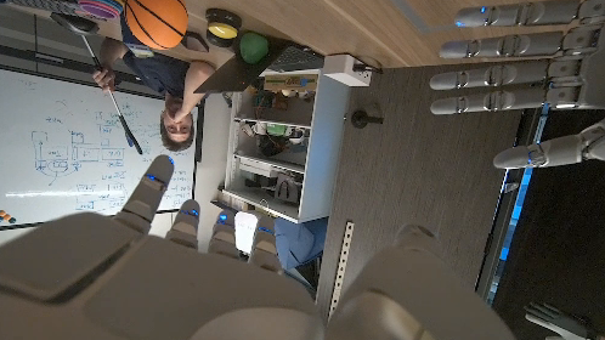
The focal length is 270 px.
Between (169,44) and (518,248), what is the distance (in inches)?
73.37

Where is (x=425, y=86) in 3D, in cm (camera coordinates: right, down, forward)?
(57.8, -35.9, 136.9)

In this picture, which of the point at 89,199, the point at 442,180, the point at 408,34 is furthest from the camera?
the point at 89,199

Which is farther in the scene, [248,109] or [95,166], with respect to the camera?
[248,109]

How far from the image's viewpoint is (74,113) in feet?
4.835

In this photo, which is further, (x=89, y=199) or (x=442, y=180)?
(x=89, y=199)

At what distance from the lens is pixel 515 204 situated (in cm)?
152.7

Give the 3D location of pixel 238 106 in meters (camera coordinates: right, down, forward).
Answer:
(-0.584, -0.524, 2.433)

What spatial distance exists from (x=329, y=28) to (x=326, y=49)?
13.3 centimetres

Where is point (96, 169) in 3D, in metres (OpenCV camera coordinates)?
(-1.303, -0.003, 1.600)

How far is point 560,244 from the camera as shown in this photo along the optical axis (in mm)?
1470

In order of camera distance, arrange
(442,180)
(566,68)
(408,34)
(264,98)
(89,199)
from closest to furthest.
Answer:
(566,68)
(408,34)
(442,180)
(89,199)
(264,98)

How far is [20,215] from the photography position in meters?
1.365

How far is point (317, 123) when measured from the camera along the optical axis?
1.852 metres

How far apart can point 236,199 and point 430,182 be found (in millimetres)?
1649

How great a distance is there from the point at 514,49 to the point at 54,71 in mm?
1977

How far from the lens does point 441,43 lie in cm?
59.8

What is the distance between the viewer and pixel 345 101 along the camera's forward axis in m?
2.018

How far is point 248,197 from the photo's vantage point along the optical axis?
2.326 m

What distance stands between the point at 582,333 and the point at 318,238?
1.423 meters

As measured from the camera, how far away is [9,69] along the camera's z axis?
1.254 meters

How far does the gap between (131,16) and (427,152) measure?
4.295ft

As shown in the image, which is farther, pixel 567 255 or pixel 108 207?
pixel 108 207
